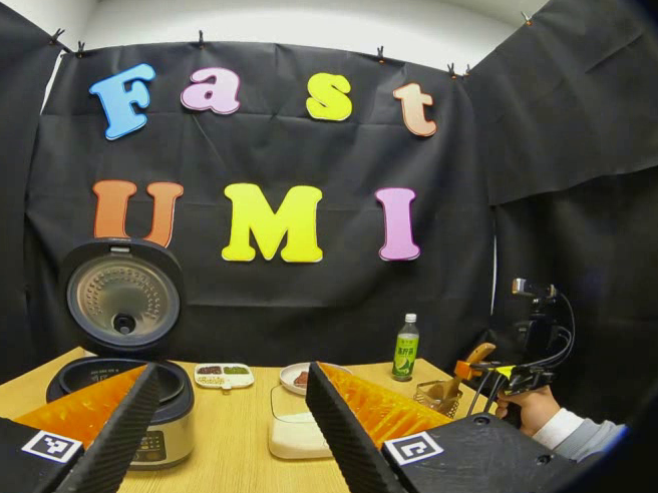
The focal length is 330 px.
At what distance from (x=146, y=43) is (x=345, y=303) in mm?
1454

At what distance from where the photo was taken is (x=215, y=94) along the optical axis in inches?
39.20

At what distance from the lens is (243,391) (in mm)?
698

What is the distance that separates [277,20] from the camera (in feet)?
3.584

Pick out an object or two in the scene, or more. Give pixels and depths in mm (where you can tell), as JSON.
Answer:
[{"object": "rice cooker", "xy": [175, 431], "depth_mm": 312}, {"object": "wooden table", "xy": [229, 487]}, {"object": "wooden spoon", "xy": [475, 356], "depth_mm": 510}, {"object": "chopstick holder", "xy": [436, 395], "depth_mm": 532}]

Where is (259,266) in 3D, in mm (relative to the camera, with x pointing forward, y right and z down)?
(1044, -229, 75)

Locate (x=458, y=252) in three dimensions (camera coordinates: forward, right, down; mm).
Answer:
(1188, 516, 28)

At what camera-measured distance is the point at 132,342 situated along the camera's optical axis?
461mm

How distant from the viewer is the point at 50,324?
0.757 metres

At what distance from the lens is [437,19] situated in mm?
1389

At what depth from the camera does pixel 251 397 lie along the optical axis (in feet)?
2.199

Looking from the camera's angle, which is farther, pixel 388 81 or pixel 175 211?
pixel 388 81

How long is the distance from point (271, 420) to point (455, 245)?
0.953 m

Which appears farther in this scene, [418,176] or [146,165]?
[418,176]

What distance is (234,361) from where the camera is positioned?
99.8cm

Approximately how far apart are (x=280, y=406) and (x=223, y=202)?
2.440 feet

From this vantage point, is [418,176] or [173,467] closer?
[173,467]

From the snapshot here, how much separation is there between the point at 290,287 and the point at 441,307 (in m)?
0.591
